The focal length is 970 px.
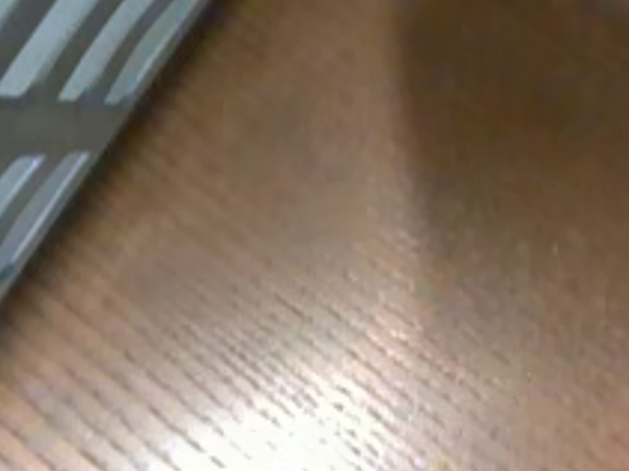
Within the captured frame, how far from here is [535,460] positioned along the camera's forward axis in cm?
21.0

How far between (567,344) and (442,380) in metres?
0.03

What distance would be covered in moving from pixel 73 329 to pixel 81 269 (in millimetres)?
14

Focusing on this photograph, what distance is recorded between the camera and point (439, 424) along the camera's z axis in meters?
0.21

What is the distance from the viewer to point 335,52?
21.5 centimetres

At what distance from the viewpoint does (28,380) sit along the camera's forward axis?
0.756 ft

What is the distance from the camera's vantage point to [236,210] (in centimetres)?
22.0

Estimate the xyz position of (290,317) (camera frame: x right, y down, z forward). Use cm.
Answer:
(-0.5, 1.8, 21.9)

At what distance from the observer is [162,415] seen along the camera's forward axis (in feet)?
0.74

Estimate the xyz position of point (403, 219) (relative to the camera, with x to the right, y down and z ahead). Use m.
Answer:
(0.020, -0.004, 0.214)

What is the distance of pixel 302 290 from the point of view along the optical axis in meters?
0.22

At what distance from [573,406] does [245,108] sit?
0.319 feet

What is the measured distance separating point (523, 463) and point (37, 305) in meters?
0.12

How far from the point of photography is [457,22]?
21.0cm

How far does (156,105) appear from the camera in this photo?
22.3 centimetres

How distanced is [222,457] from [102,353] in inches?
1.41

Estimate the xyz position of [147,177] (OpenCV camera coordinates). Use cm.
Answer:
(-3.8, -1.4, 22.4)

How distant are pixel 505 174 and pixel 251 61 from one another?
6.2 cm
